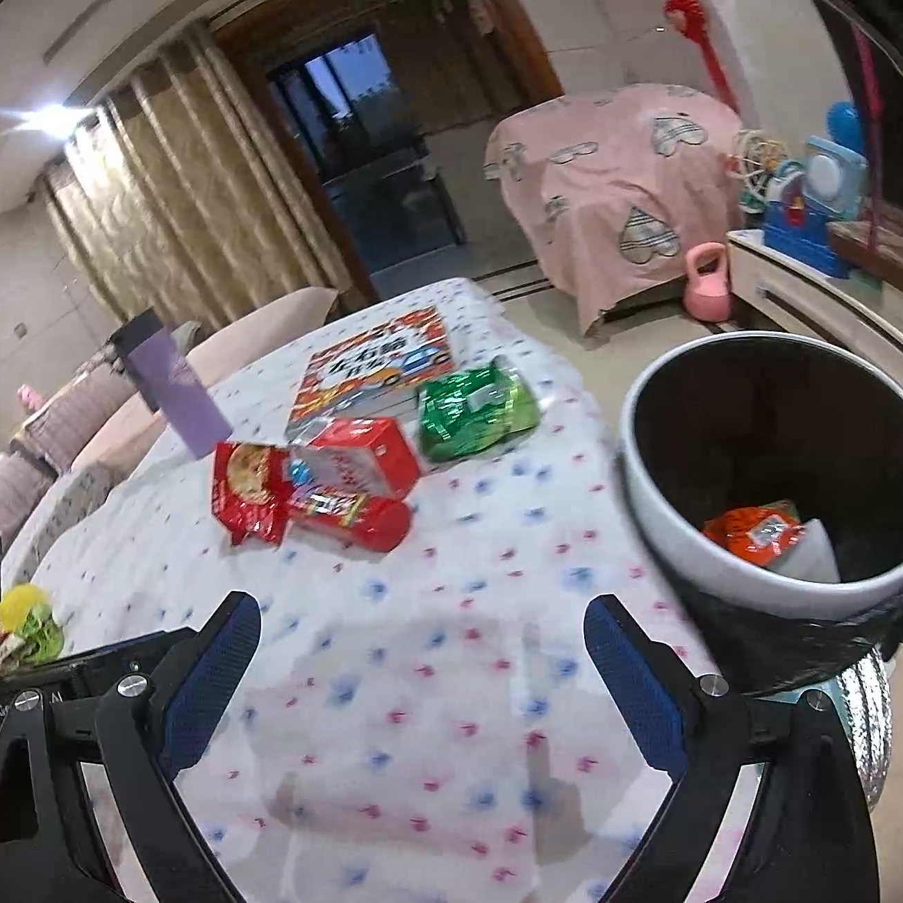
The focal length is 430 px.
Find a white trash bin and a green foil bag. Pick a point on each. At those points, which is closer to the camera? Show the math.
White trash bin: pixel (674, 549), depth ≈ 15.6 cm
Green foil bag: pixel (469, 414), depth ≈ 28.1 cm
Depths: 15.6 < 28.1
Answer: white trash bin
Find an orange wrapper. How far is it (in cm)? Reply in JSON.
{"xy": [754, 532], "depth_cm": 21.1}
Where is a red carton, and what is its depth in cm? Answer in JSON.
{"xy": [368, 456], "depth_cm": 26.3}
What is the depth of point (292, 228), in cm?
187.0
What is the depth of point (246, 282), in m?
2.103
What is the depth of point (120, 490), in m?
0.545
